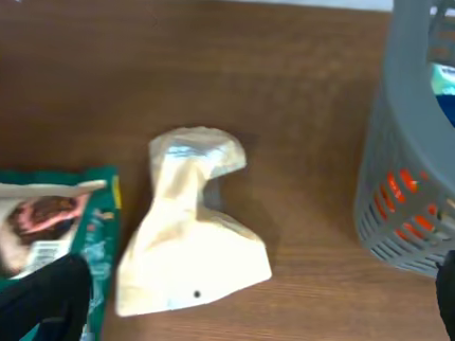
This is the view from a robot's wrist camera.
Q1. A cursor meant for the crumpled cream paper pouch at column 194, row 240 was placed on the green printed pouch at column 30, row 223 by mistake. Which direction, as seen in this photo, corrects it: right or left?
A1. right

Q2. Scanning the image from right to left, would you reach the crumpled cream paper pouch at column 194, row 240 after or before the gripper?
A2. after

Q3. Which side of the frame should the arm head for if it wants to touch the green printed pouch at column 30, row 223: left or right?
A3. left

